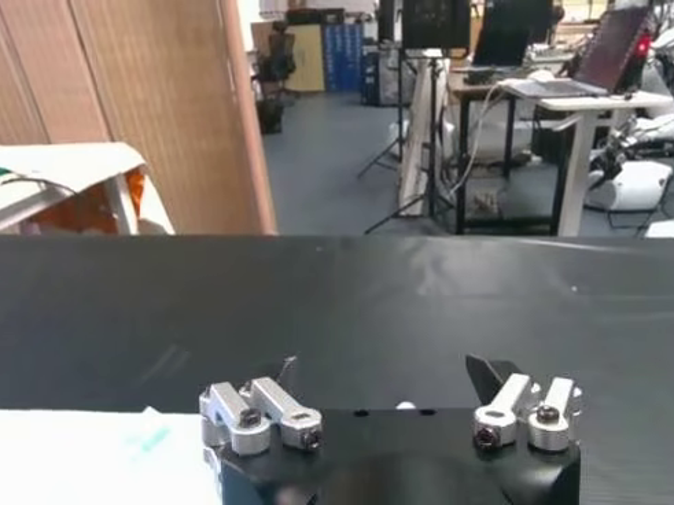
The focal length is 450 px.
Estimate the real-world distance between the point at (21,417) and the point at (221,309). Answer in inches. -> 6.9
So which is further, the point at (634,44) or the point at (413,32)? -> point at (413,32)
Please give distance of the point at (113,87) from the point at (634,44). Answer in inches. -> 70.9
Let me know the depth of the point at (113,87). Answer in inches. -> 68.2
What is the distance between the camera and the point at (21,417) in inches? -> 13.3
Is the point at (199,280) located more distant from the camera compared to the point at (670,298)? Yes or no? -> Yes
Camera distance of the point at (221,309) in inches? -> 17.9
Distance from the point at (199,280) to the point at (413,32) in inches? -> 75.2
